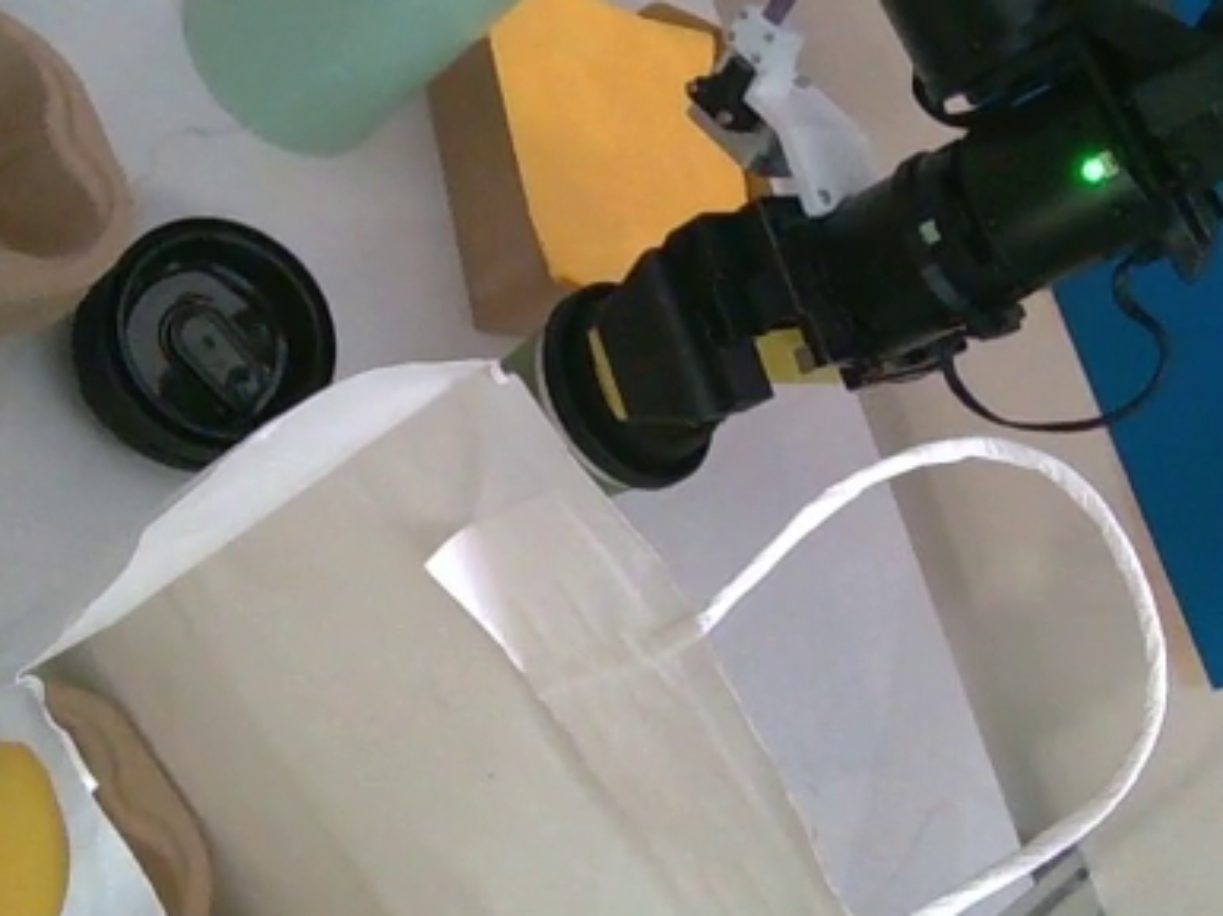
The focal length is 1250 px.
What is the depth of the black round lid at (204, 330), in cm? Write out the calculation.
Physical size: about 9.3 cm
Edges: (90, 407), (301, 267)
Size in the image = sqrt((301 - 90)^2 + (407 - 267)^2) = 253 px
Depth = focal length * physical size / size in the image = 1250 * 9.3 / 253 = 45.9 cm
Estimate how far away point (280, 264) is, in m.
0.481
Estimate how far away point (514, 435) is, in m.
0.246
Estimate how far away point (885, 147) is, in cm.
91.5
